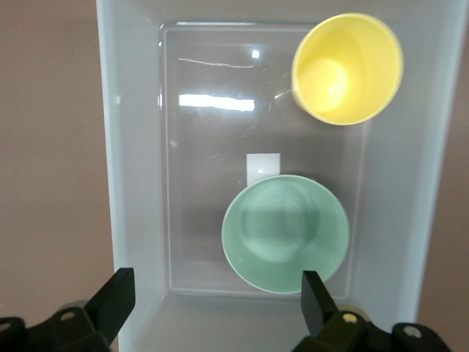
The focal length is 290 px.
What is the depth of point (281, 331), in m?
0.290
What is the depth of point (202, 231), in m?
0.324
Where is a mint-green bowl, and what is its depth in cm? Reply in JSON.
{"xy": [286, 226], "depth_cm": 31.8}
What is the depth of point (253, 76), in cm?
28.9
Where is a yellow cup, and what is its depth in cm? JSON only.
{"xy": [347, 66], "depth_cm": 26.9}
